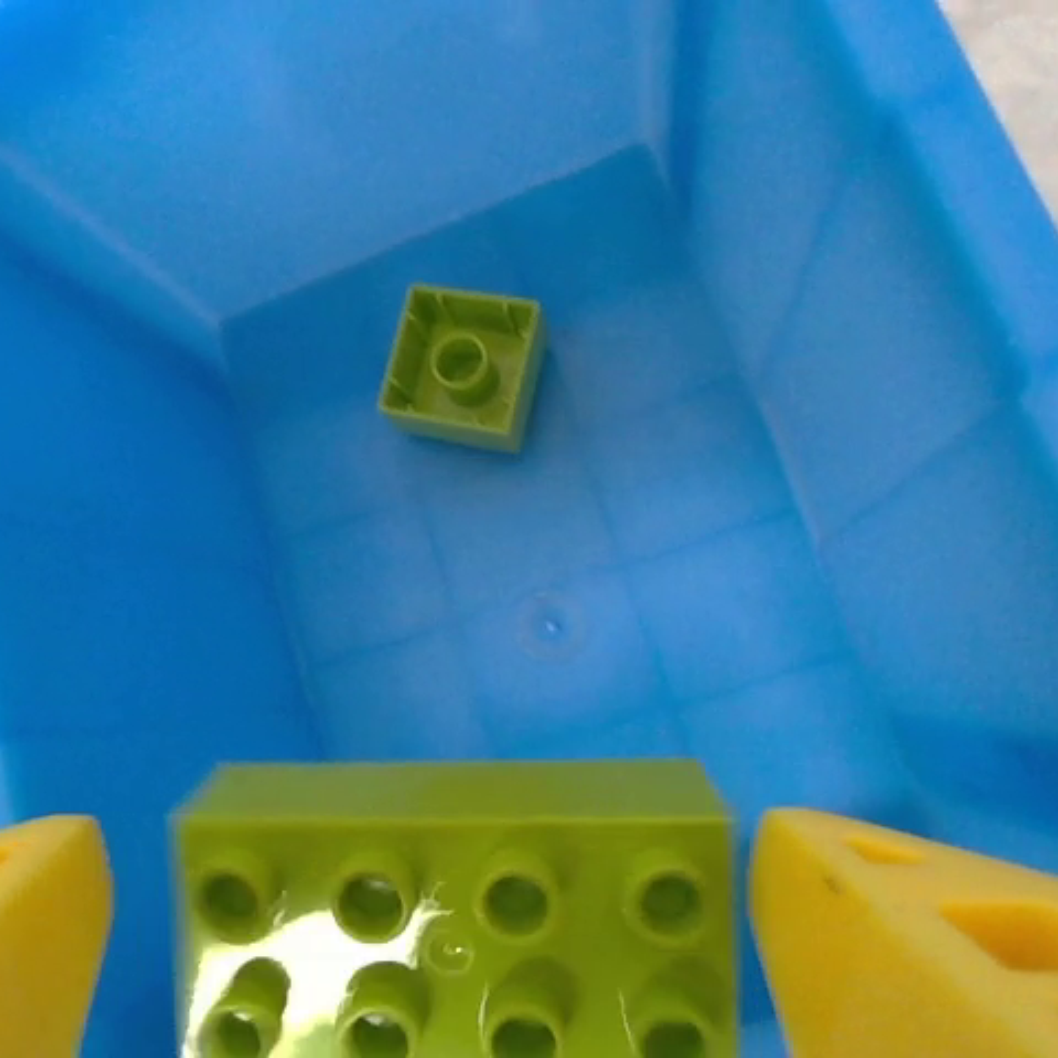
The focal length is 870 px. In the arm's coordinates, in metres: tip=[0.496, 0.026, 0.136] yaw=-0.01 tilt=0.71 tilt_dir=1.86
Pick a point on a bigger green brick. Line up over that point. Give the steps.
Bigger green brick: pixel (457, 915)
Spot straight below the gripper: (426, 858)
Offset right in the picture ≈ 0.004 m
Offset up in the picture ≈ -0.005 m
Picture right, in the arm's axes = (cos(yaw), sin(yaw)) = (cos(-0.01), sin(-0.01)) = (1.000, -0.010)
Picture up, in the arm's axes = (-sin(yaw), cos(yaw)) = (0.010, 1.000)
Move = offset right · picture right + offset up · picture up = 0.004 · (1.000, -0.010) + (-0.005) · (0.010, 1.000) = (0.004, -0.005) m
Target = tip + move = (0.496, 0.026) + (0.004, -0.005) = (0.500, 0.021) m
Length of the move = √(0.004² + (-0.005)²) = 0.006 m
Lined up already (within 0.02 m)? 0.006 < 0.02, so yes
